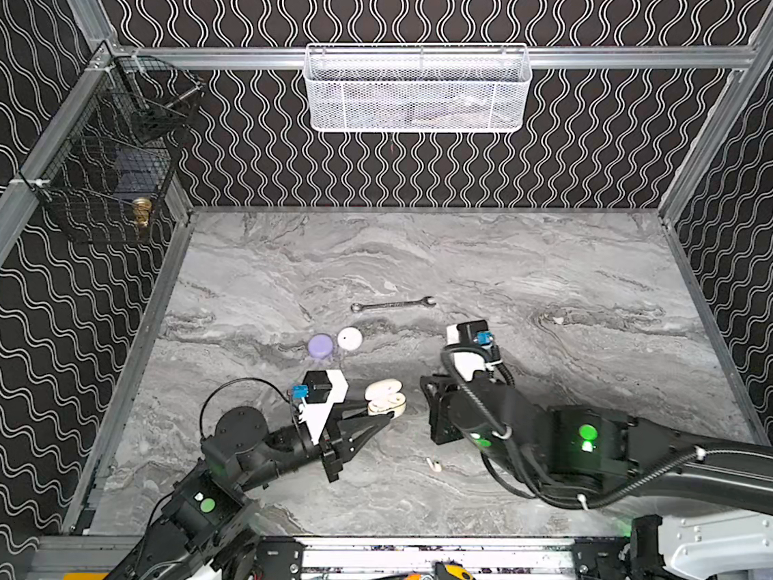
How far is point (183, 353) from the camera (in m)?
0.996
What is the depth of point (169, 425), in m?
0.904
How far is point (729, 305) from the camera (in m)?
1.042
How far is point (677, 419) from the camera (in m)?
0.916
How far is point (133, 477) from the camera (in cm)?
85.0
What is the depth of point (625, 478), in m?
0.461
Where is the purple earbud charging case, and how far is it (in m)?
(321, 346), 0.982 m
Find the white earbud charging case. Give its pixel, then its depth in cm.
(345, 334), 100.4 cm
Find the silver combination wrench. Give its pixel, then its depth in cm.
(427, 300), 106.1 cm
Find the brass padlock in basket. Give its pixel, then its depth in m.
(141, 205), 0.832 m
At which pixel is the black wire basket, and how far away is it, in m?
(108, 177), 0.949 m
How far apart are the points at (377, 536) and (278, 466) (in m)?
0.270
